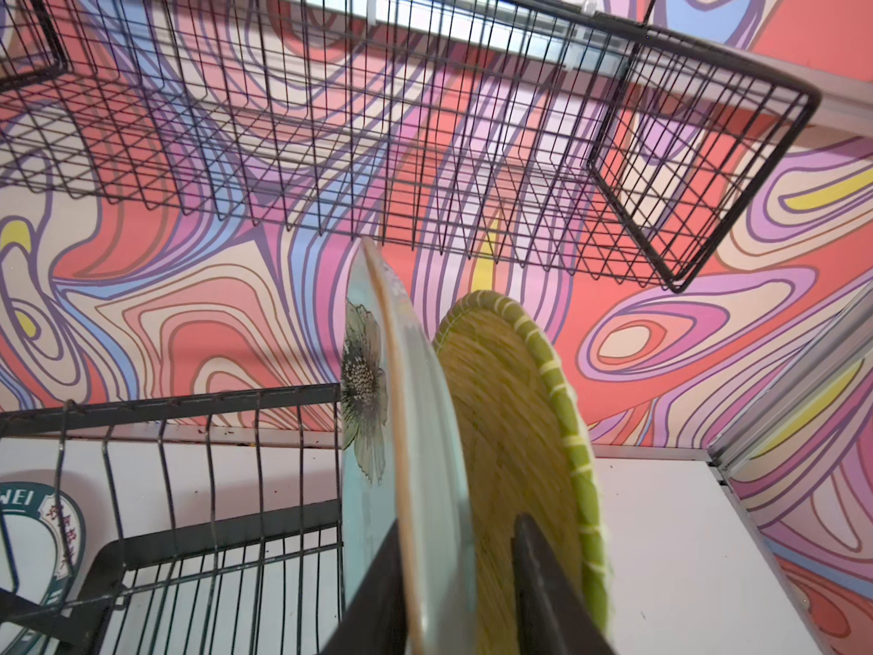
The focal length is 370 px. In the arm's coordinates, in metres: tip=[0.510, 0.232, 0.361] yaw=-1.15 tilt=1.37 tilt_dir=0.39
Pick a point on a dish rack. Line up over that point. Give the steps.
Dish rack: pixel (534, 132)
Where the gripper would land: (452, 536)
Offset right in the image ≈ 0.065 m
Offset up in the image ≈ 0.302 m
Image right, in the arm's axes = (cos(yaw), sin(yaw)) = (cos(-1.15), sin(-1.15)) = (0.408, -0.913)
Image up, in the arm's axes = (-sin(yaw), cos(yaw)) = (0.913, 0.408)
Move = offset right × image right + offset up × image up = 0.065 × (0.408, -0.913) + 0.302 × (0.913, 0.408) = (0.302, 0.064) m
Goal = tip + move = (0.510, 0.232) + (0.302, 0.064) = (0.812, 0.296) m
Distance to move = √(0.302² + 0.064²) = 0.309 m
Lined up before moving (within 0.02 m)? 0.309 ≥ 0.02, so no
